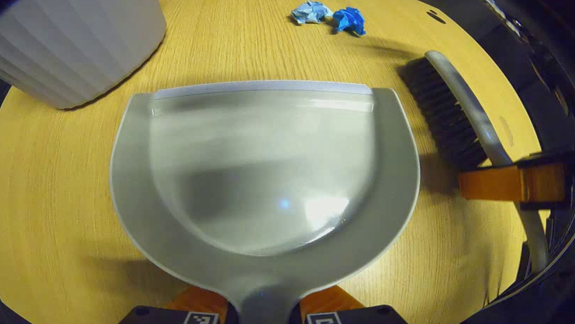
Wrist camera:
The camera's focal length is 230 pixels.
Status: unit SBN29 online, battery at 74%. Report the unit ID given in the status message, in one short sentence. The unit ID is SBN29.
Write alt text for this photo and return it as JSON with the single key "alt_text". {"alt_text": "A gripper holds a grey dustpan above a wooden table, with a dark-bristled brush to the right and two crumpled blue pieces near the top."}
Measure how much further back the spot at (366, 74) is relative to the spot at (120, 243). about 6.8 cm
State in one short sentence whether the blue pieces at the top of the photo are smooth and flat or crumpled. The blue pieces are crumpled.
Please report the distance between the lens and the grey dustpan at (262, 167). about 14.3 cm
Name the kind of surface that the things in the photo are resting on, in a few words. A light wood-grain tabletop
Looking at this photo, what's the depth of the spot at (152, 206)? about 11.8 cm
